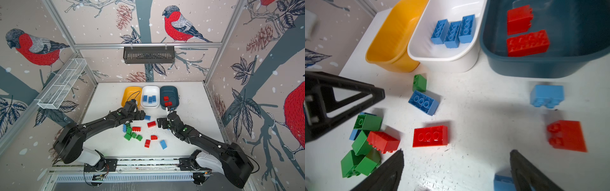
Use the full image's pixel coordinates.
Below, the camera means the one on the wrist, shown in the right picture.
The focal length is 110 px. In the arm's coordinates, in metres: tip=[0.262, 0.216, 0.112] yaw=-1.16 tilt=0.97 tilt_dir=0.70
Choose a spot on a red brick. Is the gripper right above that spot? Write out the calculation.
Red brick: at (430, 135)
Where the gripper would land: (478, 151)
Error right in the image ~ -0.084 m
Error up in the image ~ 0.025 m
Image right, in the arm's axes = (cos(yaw), sin(yaw)) = (cos(-1.16), sin(-1.16)) = (0.399, -0.917)
Image up, in the arm's axes = (-sin(yaw), cos(yaw)) = (0.917, 0.399)
Move = error right * image right + error up * image up = -0.084 * (0.399, -0.917) + 0.025 * (0.917, 0.399) = (-0.011, 0.087) m
Target = tip + move = (0.262, 0.216) + (-0.011, 0.087) = (0.251, 0.303) m
Distance to move = sqrt((-0.011)**2 + 0.087**2) = 0.088 m
Lined up (within 0.02 m)? 0.088 >= 0.02, so no
